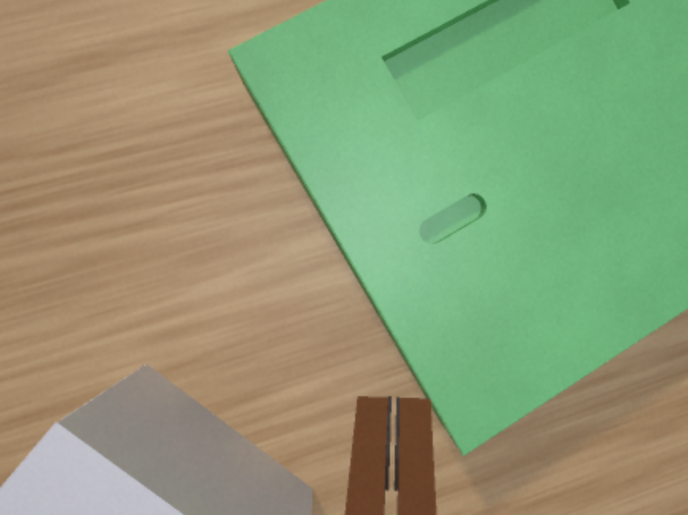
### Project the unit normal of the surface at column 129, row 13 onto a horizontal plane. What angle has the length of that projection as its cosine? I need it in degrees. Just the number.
90

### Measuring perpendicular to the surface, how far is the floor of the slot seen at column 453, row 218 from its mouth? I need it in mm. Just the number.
6

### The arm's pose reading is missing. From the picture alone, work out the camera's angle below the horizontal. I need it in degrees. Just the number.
87

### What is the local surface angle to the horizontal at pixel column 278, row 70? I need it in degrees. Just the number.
0

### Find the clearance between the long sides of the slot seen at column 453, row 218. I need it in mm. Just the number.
8

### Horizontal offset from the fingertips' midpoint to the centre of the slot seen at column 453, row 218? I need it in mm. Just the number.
51

